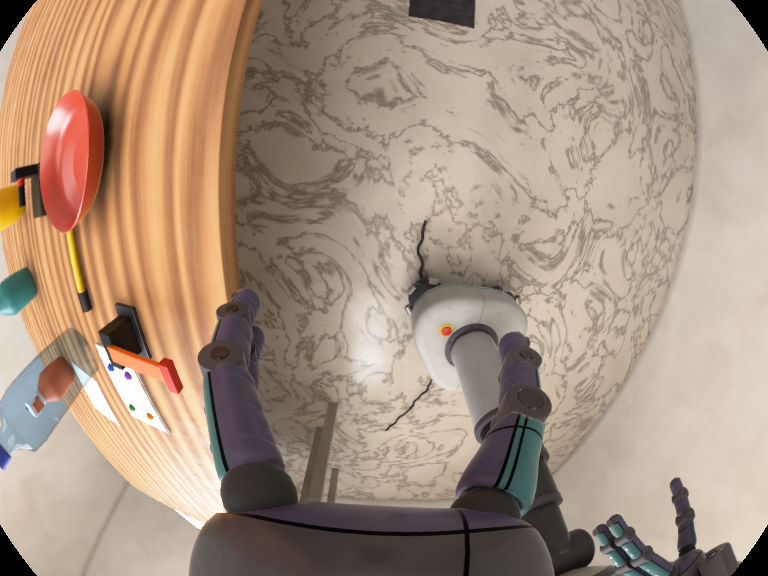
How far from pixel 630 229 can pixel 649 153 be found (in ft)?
1.40

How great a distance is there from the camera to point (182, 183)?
21.0 cm

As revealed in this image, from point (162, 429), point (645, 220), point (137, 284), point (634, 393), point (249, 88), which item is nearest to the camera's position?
point (137, 284)

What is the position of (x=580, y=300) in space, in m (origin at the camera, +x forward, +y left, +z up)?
(1.079, -0.952, -0.061)

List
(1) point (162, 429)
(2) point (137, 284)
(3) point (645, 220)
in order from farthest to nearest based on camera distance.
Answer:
(3) point (645, 220) > (1) point (162, 429) > (2) point (137, 284)

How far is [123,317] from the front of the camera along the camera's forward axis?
261mm

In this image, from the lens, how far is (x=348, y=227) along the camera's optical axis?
96.6cm

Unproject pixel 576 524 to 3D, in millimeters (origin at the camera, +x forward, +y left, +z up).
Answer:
(1232, -1611, -1980)

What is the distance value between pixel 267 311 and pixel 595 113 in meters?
1.68

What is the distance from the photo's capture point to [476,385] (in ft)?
2.07

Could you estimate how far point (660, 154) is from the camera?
751 millimetres

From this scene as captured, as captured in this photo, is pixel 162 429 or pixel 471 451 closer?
pixel 162 429

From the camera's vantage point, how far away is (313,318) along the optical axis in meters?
1.12

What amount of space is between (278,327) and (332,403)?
1.645 ft

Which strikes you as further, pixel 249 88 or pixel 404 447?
pixel 404 447

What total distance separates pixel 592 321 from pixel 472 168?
3.332 ft

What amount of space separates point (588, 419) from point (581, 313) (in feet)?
3.60

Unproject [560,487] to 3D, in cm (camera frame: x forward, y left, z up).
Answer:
(163.5, -161.3, -182.3)

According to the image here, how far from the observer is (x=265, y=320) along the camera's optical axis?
1.13 m

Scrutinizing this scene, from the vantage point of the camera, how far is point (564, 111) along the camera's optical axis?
751 mm

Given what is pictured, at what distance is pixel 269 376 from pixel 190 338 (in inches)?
43.50

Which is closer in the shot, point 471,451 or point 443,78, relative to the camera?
point 443,78

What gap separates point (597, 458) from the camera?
53.53 inches
